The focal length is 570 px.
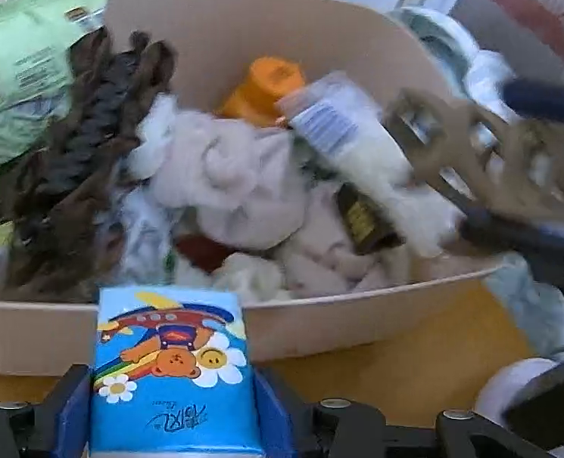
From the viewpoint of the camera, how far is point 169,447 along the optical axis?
0.395ft

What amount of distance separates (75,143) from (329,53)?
222 mm

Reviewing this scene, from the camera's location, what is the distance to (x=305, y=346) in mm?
296

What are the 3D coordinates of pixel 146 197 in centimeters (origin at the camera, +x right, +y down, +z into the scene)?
(-5.9, -1.4, 24.2)

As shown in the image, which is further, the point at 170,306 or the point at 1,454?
the point at 170,306

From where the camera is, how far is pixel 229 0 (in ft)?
1.06

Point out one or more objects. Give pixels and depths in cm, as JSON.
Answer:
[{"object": "storage bin", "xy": [336, 312], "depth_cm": 24.0}, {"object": "blue cartoon-printed tissue pack", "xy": [173, 380], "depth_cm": 13.6}]

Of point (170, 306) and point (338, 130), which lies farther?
point (338, 130)

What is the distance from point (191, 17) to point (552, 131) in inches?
8.67

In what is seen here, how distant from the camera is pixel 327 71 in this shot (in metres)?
0.39

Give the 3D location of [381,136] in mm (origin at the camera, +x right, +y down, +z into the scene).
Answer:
(54, -49, 297)

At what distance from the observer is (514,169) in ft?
0.60

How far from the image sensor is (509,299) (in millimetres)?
479

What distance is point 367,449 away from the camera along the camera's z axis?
3.54 inches

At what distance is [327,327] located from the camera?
0.26 m

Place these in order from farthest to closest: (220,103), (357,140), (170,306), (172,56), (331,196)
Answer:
(220,103) > (331,196) > (357,140) > (172,56) > (170,306)

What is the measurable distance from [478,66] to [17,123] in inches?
19.27

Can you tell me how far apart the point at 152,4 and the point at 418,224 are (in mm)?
192
